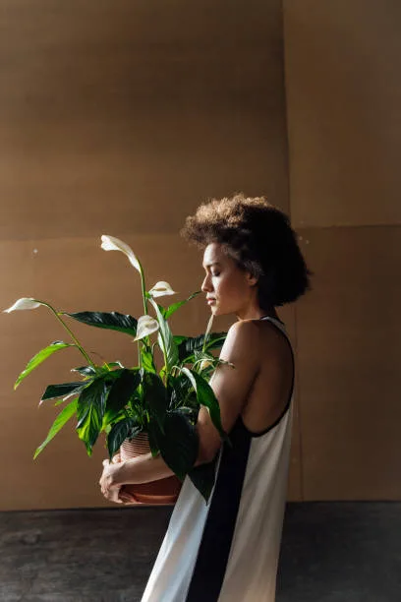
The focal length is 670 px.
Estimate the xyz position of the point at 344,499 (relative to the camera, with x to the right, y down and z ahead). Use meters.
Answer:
(0.80, 1.11, 3.75)

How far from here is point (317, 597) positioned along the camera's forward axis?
2.95 m

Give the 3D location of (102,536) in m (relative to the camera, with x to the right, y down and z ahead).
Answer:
(-0.52, 1.26, 3.59)

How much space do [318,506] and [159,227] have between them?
180 cm

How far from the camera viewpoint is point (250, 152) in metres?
3.84

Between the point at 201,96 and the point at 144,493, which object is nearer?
the point at 144,493

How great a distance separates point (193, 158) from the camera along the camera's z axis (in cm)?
385

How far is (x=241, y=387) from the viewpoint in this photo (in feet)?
4.98

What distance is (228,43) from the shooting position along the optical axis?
152 inches

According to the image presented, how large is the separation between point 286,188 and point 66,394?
252 centimetres

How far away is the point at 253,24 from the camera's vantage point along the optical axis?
385cm

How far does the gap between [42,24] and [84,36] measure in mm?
255

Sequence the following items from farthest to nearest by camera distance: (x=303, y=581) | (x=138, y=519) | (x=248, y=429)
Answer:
(x=138, y=519), (x=303, y=581), (x=248, y=429)

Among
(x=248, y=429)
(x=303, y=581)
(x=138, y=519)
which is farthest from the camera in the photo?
(x=138, y=519)

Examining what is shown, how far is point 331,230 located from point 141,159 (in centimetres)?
116

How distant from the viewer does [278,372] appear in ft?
5.08

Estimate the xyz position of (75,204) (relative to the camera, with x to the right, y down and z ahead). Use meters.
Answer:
(-0.72, -0.56, 3.87)

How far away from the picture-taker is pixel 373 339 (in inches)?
148

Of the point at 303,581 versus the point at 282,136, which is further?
the point at 282,136

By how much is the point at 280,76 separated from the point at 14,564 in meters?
2.98

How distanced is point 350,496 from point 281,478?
7.80 feet

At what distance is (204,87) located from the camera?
3.85m

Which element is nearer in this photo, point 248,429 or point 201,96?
point 248,429
